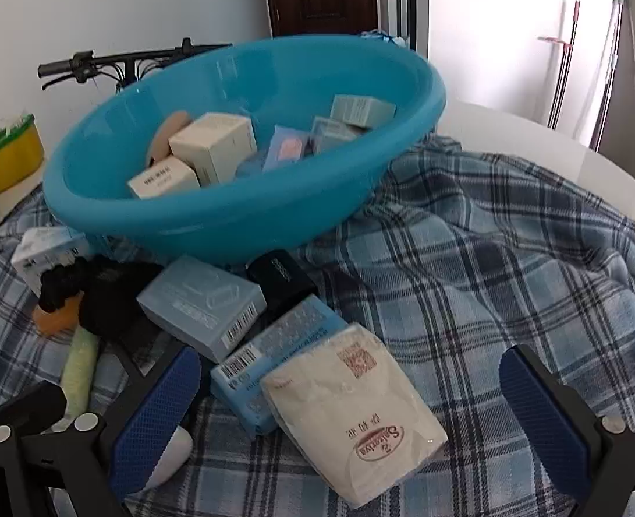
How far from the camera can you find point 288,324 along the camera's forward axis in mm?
195

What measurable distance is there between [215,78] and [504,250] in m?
0.368

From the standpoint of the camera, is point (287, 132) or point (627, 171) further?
point (627, 171)

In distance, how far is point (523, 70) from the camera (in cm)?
123.7

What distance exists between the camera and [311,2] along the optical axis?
126.57 inches

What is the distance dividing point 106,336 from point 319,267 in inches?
5.77

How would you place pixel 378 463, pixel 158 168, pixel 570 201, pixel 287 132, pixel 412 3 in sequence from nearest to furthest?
pixel 378 463
pixel 570 201
pixel 158 168
pixel 287 132
pixel 412 3

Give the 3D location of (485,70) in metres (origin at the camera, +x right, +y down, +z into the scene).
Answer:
(0.718, -0.819, 1.278)

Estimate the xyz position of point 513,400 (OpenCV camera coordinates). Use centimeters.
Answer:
(5.8, 4.4, 9.0)

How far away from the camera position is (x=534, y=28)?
1080mm

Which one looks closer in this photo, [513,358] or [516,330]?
[513,358]

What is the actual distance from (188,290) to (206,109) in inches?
11.08

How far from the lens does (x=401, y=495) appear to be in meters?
0.141

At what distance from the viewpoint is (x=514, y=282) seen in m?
0.199

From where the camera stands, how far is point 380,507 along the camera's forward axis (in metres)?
0.139

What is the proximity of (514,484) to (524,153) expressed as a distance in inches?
13.28

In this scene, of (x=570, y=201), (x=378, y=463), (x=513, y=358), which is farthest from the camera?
(x=570, y=201)

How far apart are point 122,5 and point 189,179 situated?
57.75 inches

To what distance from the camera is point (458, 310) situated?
0.193 meters

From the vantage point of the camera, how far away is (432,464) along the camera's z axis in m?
0.147

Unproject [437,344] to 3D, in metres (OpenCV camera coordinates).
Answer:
(0.067, 0.049, 0.189)

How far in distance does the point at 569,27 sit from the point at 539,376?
5.702ft

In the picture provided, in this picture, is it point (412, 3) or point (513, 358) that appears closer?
point (513, 358)
